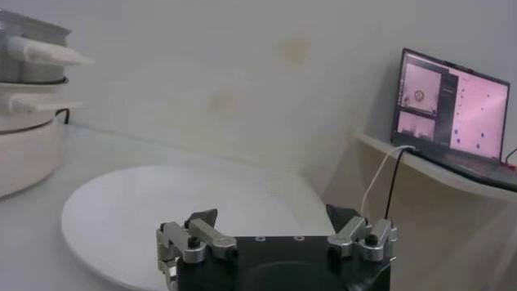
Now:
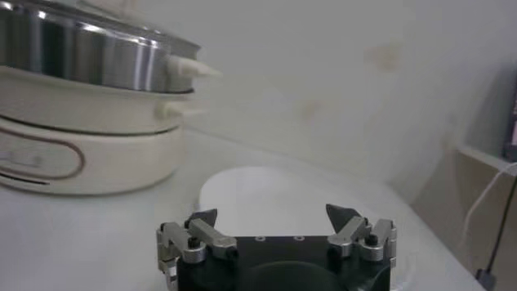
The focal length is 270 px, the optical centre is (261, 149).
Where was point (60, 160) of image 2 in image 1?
out of view
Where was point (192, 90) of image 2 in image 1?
[65, 80]
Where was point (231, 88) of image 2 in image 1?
[133, 82]
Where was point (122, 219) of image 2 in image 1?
out of view
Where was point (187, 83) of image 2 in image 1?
[52, 72]
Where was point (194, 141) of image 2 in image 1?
[89, 142]
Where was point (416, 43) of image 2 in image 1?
[316, 40]
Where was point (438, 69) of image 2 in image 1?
[337, 64]
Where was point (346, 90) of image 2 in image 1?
[255, 84]
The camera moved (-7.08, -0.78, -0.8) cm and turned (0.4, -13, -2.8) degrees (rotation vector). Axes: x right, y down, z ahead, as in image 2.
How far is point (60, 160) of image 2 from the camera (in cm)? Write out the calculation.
Same point in image 1: out of view, so can't triangulate
Depth by eye ~ 31.5 cm
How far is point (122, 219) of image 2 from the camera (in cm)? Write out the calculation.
Same point in image 1: out of view, so can't triangulate
Depth by eye ~ 32.9 cm
